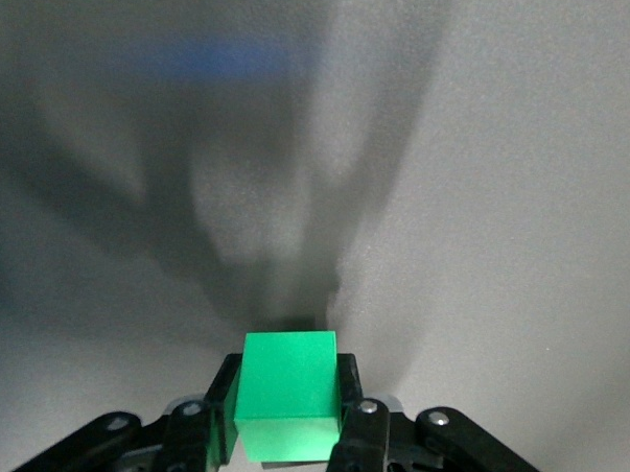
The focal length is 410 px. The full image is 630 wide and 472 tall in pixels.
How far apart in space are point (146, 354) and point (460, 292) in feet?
0.461

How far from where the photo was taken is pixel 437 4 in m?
0.109

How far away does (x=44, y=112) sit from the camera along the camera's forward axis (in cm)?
11.7

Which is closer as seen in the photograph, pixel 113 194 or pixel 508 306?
pixel 113 194

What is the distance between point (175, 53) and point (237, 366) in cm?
10.6

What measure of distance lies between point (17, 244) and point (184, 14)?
10.0cm

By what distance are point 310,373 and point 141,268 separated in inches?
2.91

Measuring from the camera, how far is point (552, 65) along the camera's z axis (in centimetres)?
12.0

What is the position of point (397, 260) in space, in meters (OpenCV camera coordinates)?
(0.033, 0.010, 0.160)

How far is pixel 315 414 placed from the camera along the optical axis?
129mm

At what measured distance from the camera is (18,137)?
0.120 m

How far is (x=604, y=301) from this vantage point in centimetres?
18.4

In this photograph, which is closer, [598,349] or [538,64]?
[538,64]

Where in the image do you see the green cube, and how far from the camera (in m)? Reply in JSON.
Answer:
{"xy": [287, 393], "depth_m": 0.134}

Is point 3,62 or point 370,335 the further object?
point 370,335

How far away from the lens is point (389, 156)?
13.4 cm

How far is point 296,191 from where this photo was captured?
138 millimetres

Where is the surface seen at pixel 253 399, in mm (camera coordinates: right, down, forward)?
(-20, 54, 133)
